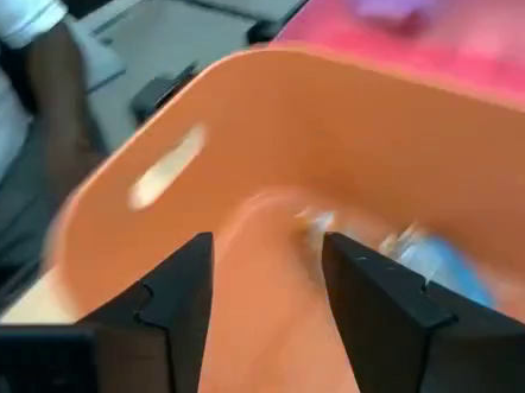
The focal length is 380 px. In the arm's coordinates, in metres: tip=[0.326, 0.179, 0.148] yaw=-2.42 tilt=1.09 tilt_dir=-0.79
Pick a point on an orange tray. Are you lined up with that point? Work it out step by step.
Orange tray: pixel (349, 179)
Where the gripper would land, going straight down: (279, 381)
Error right in the picture ≈ 0.059 m
Error up in the picture ≈ 0.117 m
Picture right, in the arm's axes = (cos(yaw), sin(yaw)) = (cos(-2.42), sin(-2.42)) = (-0.751, -0.661)
Picture up, in the arm's axes = (-sin(yaw), cos(yaw)) = (0.661, -0.751)
Move = error right × picture right + error up × picture up = 0.059 × (-0.751, -0.661) + 0.117 × (0.661, -0.751) = (0.033, -0.127) m
Goal = tip + move = (0.326, 0.179) + (0.033, -0.127) = (0.359, 0.052) m
Distance to move = √(0.033² + (-0.127)²) = 0.131 m
Lined up (within 0.02 m)? 0.131 ≥ 0.02, so no
